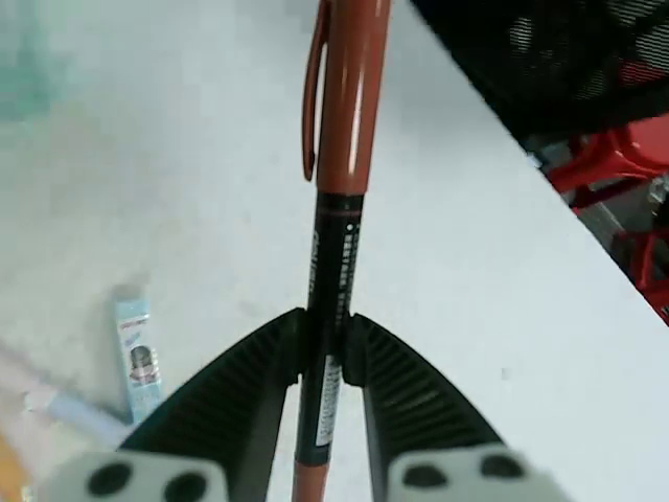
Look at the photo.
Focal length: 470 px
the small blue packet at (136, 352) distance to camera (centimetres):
23
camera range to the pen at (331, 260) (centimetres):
12
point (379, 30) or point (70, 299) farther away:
point (70, 299)
